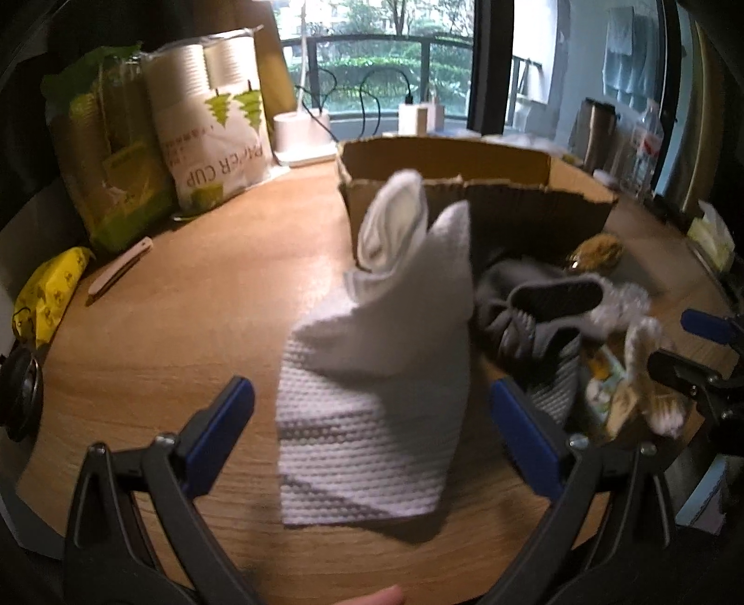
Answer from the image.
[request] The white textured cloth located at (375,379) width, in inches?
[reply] 4.2 inches.
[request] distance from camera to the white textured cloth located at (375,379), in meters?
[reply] 0.150 meters.
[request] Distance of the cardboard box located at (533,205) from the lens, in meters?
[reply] 0.182 meters.
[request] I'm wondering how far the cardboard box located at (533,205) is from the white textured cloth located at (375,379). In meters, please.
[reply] 0.170 meters.
